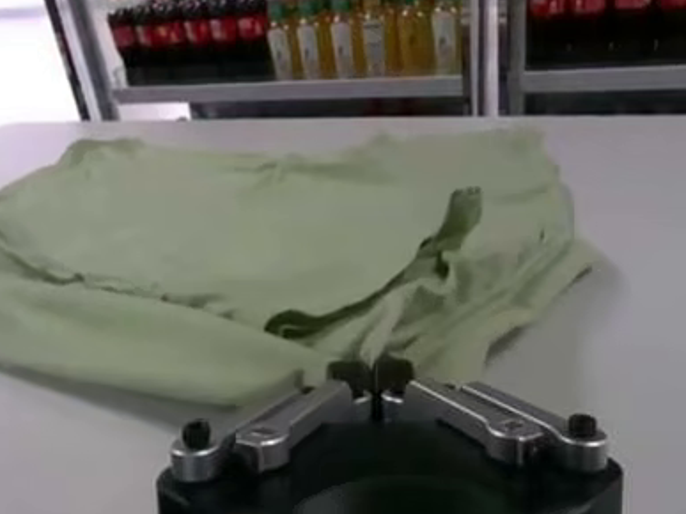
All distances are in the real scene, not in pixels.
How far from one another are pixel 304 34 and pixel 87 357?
103.9 cm

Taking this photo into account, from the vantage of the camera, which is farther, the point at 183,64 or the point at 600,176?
the point at 183,64

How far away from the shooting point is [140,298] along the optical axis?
347 mm

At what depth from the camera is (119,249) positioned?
1.470ft

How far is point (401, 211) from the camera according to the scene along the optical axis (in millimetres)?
447

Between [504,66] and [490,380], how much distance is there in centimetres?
90.8

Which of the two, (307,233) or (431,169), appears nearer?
(307,233)

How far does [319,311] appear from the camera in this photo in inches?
13.04

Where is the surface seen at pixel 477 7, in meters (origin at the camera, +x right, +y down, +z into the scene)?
(0.226, -0.417, 0.968)

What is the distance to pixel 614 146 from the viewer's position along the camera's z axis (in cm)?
52.0

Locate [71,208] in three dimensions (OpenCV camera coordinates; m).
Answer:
(-0.247, -0.044, 0.539)

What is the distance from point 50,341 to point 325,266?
0.168 meters

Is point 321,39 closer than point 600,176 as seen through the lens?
No

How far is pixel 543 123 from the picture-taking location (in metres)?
0.596

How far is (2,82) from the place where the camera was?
2493 mm

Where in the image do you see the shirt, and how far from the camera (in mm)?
(192, 264), 415 mm

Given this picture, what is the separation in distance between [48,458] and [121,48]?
4.429ft

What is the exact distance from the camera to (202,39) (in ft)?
4.323
